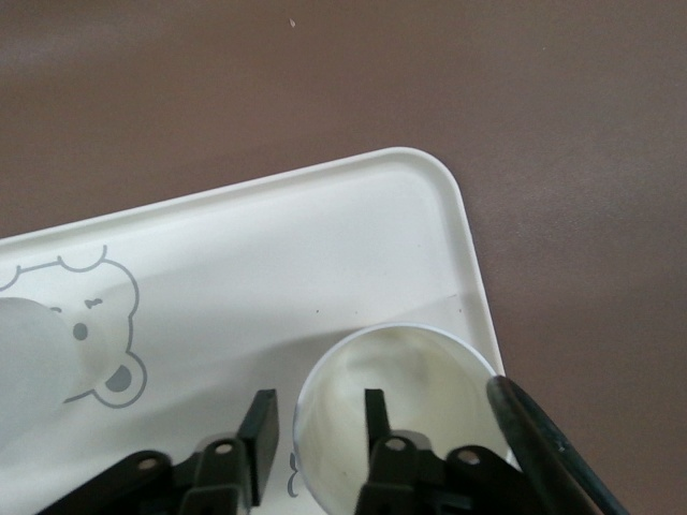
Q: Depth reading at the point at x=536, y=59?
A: 23.8 cm
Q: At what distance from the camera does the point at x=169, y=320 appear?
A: 22.9 cm
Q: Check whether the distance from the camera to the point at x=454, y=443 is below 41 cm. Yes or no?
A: yes
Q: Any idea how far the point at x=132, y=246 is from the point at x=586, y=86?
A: 27.4 cm
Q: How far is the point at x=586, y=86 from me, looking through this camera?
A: 23.6 cm
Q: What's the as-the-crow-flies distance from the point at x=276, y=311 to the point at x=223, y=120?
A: 11.4 cm
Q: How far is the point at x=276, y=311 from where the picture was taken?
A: 22.9 cm
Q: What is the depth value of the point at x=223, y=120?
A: 23.8 cm
